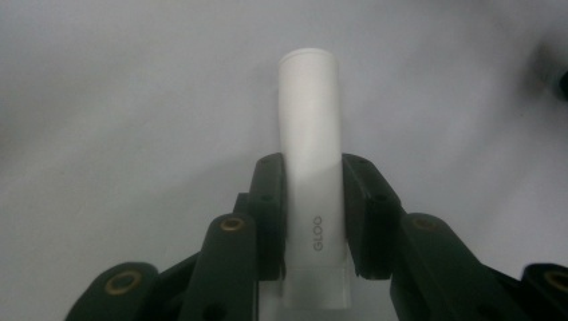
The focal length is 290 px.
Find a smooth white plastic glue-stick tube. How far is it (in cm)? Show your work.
Pixel: (308, 149)
Edges: (286, 179), (341, 178)
Size in pixels = √((341 − 286)² + (179 − 178)²) = 55 px
Physical size ≈ 1.6 cm
Depth = focal length × physical size / size in pixels = 290 × 1.6 / 55 = 8.4 cm
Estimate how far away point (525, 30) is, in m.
0.181
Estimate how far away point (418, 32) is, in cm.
16.0
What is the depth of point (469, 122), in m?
0.147
